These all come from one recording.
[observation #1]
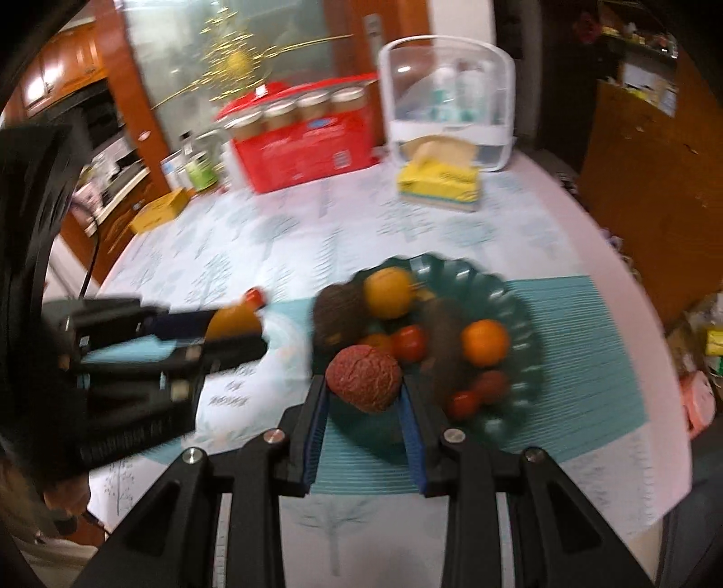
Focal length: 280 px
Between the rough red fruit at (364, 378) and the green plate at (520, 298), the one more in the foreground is the rough red fruit.
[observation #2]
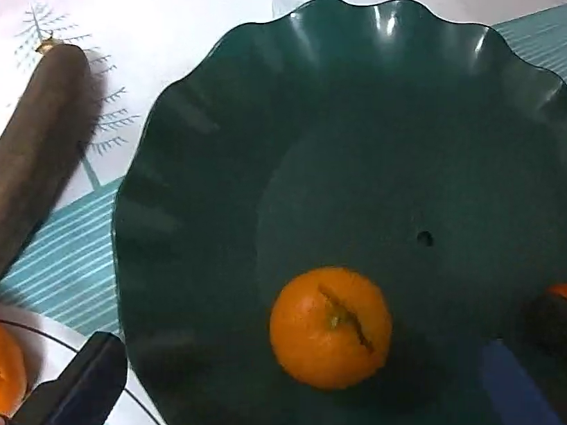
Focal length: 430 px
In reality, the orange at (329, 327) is four centimetres wide.
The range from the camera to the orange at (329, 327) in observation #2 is twelve centimetres.
